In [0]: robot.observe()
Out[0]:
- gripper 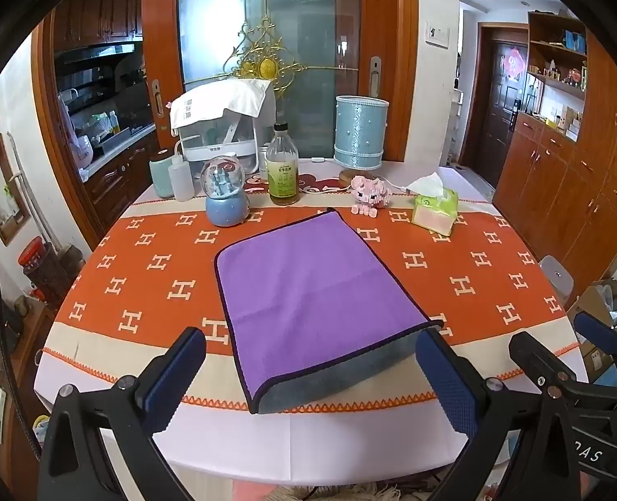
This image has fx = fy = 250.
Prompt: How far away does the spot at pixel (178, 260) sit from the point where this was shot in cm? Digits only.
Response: 46.4

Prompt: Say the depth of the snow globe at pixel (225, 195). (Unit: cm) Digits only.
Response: 50.3

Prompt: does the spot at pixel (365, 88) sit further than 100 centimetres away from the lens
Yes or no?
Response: No.

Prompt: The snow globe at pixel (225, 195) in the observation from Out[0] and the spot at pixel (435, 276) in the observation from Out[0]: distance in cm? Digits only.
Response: 45.3

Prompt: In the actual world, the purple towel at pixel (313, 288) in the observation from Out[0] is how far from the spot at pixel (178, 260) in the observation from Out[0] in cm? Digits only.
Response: 28.2

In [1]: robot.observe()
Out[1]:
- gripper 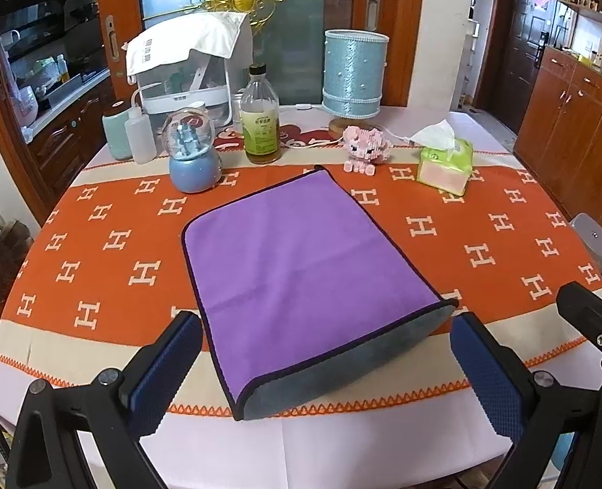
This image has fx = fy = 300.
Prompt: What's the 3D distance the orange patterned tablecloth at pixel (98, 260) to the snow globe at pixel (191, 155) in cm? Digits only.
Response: 24.6

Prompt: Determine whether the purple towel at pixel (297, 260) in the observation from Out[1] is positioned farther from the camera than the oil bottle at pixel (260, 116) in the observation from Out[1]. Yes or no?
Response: No.

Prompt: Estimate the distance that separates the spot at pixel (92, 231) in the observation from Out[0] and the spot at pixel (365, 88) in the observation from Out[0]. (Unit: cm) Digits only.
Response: 156.5

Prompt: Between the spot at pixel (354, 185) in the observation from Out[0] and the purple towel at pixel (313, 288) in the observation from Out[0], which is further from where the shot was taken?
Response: spot at pixel (354, 185) in the observation from Out[0]

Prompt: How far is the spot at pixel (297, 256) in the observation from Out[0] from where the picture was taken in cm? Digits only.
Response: 46.2

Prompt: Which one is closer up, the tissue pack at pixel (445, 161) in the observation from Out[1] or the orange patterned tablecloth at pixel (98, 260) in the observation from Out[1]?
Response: orange patterned tablecloth

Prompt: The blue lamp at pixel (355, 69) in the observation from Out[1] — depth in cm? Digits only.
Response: 50.9

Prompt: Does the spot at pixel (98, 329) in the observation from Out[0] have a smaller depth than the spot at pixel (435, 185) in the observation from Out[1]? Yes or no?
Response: Yes.

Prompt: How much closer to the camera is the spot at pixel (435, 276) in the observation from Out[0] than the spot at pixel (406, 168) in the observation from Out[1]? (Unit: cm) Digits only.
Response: 13.7

